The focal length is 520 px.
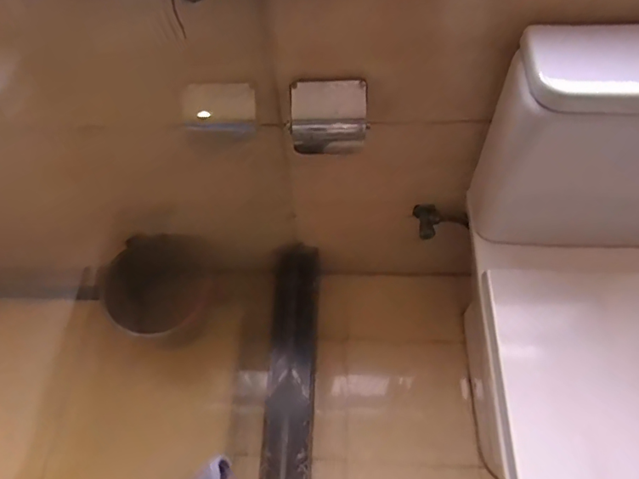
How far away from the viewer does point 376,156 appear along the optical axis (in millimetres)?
999

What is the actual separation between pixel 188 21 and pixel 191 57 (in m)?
0.06

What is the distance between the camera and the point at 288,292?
1106mm

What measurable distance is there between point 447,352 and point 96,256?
82.7cm

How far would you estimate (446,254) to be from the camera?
114.4cm

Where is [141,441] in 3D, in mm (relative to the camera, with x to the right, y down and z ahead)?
(-377, 427, 1072)

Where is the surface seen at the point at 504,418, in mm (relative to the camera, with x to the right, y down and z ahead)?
(264, 257, 753)

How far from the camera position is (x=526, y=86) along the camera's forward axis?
2.181 ft

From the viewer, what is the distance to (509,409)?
2.461ft

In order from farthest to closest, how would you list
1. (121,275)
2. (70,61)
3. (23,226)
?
(121,275), (23,226), (70,61)

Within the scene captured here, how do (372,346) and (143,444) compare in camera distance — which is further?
(372,346)

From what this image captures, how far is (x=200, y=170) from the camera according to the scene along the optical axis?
944 millimetres

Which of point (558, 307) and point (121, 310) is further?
point (121, 310)

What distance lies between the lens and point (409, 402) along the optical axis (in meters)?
1.14

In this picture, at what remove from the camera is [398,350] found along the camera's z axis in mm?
1231

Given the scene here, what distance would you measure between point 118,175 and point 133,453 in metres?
0.58

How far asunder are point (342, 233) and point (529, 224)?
411mm

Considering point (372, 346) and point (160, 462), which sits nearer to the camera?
point (160, 462)

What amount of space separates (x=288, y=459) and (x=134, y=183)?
59.0 cm

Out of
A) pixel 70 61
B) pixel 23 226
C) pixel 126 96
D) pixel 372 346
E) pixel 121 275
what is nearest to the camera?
pixel 70 61

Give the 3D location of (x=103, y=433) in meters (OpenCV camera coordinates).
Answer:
(-0.451, 0.404, 1.052)

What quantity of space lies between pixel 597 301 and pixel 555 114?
0.32 meters

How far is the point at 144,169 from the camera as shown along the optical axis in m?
0.94
